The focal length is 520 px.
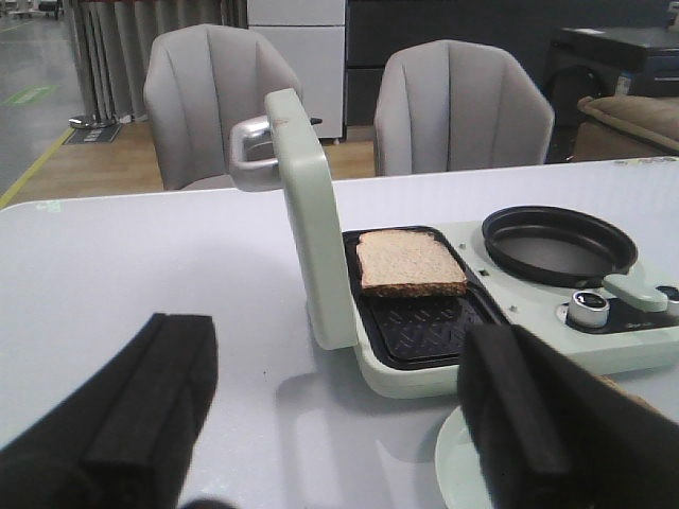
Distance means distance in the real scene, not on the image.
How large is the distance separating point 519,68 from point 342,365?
1.137 metres

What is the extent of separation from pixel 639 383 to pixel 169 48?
59.13 inches

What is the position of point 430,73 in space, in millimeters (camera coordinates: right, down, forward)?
(240, -420, 1395)

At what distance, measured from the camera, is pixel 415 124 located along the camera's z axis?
1399mm

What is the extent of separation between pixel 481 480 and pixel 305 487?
0.133m

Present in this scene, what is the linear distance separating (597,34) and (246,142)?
6.886ft

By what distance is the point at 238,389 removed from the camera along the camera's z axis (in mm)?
488

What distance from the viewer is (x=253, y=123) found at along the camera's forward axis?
1.549ft

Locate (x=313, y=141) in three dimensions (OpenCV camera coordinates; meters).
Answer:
(-0.019, -0.062, 0.361)

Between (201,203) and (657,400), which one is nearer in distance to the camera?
(657,400)

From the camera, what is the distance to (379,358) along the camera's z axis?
434mm

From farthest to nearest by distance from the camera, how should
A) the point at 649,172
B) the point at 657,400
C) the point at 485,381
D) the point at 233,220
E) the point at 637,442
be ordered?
the point at 649,172 > the point at 233,220 > the point at 657,400 > the point at 485,381 > the point at 637,442

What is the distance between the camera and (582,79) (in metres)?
2.099

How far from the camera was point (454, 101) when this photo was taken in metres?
1.425

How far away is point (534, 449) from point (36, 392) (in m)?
0.524

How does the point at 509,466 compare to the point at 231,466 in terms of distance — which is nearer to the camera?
the point at 509,466

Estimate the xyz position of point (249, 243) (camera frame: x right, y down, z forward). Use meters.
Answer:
(-0.129, 0.018, 0.739)

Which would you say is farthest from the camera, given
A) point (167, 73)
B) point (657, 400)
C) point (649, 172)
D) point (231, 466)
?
point (167, 73)

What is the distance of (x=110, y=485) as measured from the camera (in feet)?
0.229

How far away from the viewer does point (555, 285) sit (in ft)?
1.752

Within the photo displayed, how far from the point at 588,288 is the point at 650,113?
53.11 inches

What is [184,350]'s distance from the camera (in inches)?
3.75
